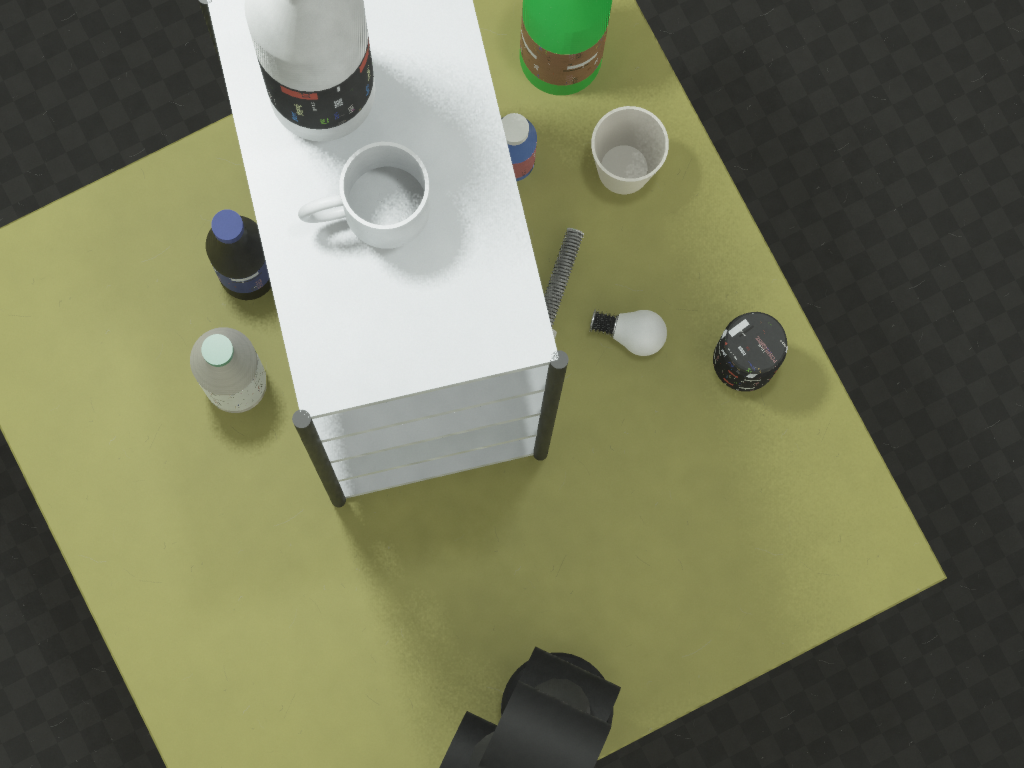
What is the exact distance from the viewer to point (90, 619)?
3354mm

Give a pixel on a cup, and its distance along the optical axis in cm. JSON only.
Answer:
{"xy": [628, 148], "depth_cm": 275.9}

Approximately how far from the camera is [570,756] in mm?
2330

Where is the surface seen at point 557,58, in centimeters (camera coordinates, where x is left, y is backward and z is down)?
(-4.6, -263.4, -32.8)

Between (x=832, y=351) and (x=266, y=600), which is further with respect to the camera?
(x=832, y=351)

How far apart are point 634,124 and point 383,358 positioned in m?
0.667

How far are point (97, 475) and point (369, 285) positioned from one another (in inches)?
26.43

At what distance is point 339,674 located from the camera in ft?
8.772

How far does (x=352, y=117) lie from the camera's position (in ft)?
6.928

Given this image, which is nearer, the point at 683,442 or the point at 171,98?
the point at 683,442

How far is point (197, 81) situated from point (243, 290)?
2.809ft

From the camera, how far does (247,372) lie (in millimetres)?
2570

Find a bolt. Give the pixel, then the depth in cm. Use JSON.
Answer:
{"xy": [562, 272], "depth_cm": 271.7}

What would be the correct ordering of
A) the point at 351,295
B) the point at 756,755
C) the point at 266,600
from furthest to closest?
the point at 756,755, the point at 266,600, the point at 351,295

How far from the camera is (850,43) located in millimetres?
3488

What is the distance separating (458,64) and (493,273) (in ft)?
0.585

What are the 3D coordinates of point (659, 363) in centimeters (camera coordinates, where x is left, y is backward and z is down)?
(-15.4, -272.8, -2.1)

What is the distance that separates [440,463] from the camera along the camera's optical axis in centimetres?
269.3

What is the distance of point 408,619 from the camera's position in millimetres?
2683
